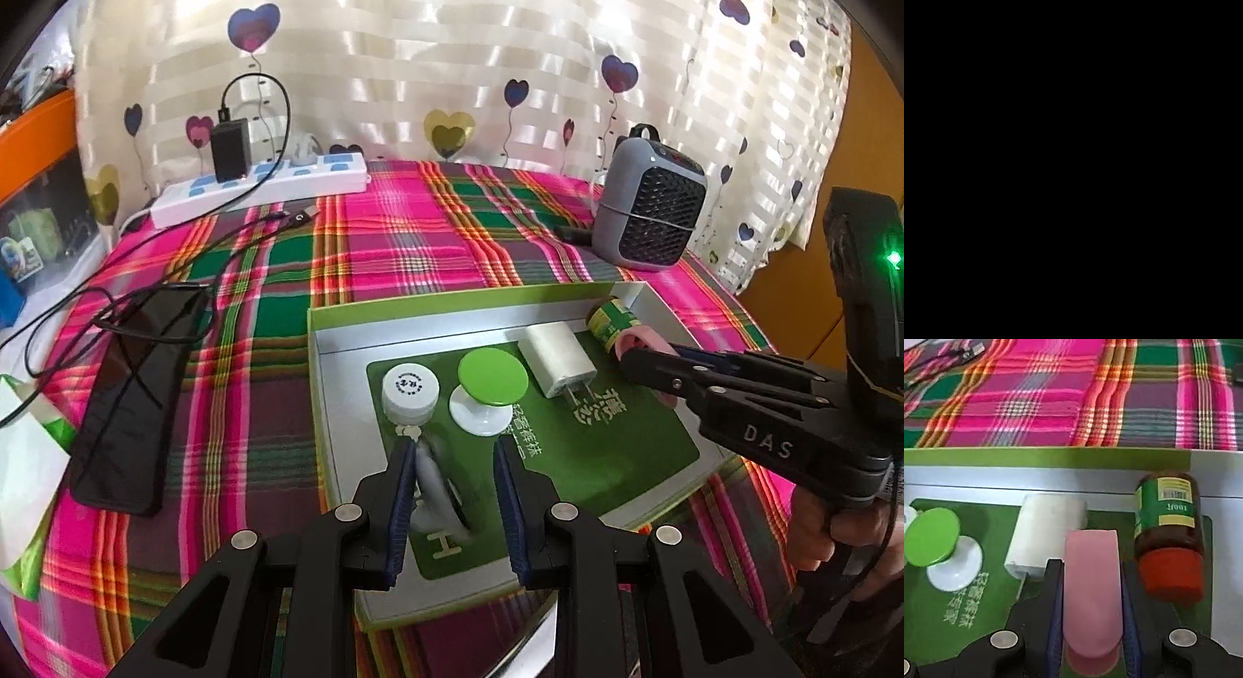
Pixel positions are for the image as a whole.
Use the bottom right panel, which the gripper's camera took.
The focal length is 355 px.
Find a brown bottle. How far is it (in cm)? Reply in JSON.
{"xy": [1169, 539], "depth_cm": 13.7}
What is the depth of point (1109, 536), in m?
0.120
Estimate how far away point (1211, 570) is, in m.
0.155
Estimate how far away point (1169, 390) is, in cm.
24.6
